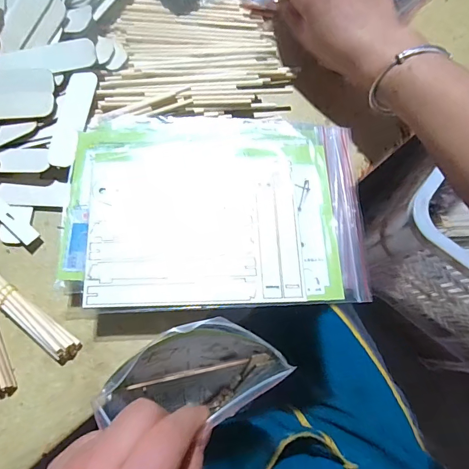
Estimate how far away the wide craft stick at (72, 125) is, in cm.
37.8
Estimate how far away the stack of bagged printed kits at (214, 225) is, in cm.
34.8
